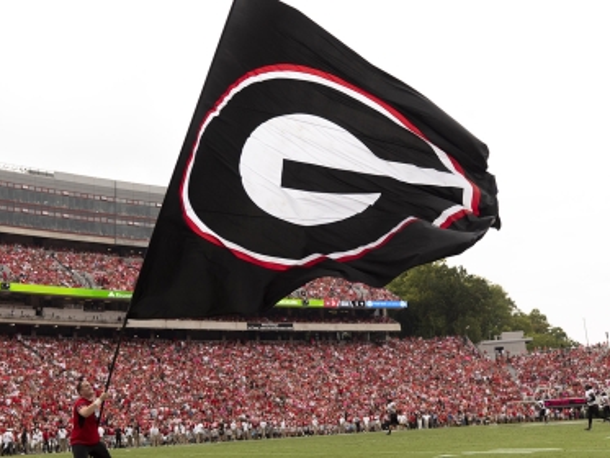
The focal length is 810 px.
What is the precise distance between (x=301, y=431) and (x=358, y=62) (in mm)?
37849

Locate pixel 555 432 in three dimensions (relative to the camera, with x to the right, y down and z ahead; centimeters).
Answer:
(837, 685, 2816)

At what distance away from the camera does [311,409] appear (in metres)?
49.0

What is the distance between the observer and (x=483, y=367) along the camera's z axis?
62496mm

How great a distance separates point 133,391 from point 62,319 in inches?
381

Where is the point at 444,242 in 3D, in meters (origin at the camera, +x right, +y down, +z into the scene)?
(1.44, 0.14, 8.63)

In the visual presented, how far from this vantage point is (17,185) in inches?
2287

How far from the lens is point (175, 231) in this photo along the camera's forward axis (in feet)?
25.0

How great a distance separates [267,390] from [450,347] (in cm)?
2127

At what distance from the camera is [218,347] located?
57.3 m

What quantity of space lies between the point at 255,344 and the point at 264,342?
1380 millimetres

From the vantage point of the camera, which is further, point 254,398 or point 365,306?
point 365,306

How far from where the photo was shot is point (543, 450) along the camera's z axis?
18.5 m

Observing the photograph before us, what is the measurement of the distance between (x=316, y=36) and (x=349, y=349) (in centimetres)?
5536

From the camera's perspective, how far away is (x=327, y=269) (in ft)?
27.5

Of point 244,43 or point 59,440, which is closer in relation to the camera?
point 244,43

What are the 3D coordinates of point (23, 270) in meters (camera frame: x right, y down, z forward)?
(-18.94, 2.81, 53.45)

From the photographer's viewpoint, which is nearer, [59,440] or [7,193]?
[59,440]

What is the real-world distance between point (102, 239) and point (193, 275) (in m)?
56.1

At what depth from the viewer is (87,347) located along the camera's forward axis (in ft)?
169

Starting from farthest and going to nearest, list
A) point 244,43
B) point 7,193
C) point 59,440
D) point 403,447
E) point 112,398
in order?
point 7,193 → point 112,398 → point 59,440 → point 403,447 → point 244,43

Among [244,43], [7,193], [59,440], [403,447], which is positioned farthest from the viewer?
[7,193]

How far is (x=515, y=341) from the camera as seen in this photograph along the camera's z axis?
81.8m
